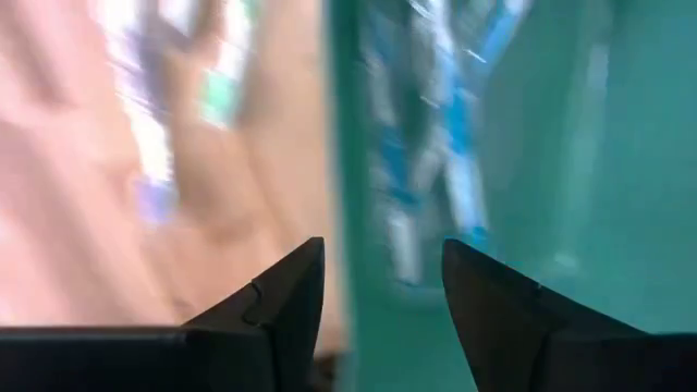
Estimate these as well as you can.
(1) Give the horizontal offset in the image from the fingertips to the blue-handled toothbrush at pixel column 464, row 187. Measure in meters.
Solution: 0.068 m to the right, roughly.
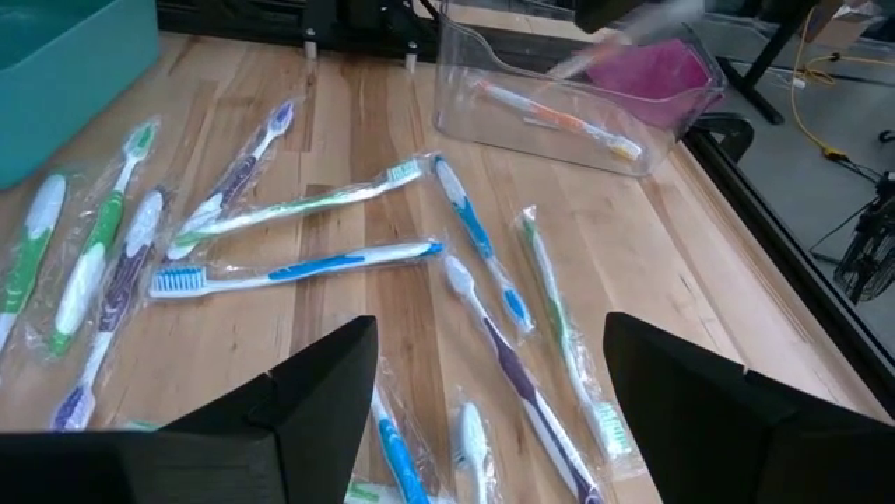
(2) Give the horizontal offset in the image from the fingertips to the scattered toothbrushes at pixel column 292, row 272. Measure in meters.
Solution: 0.117 m to the left, roughly.
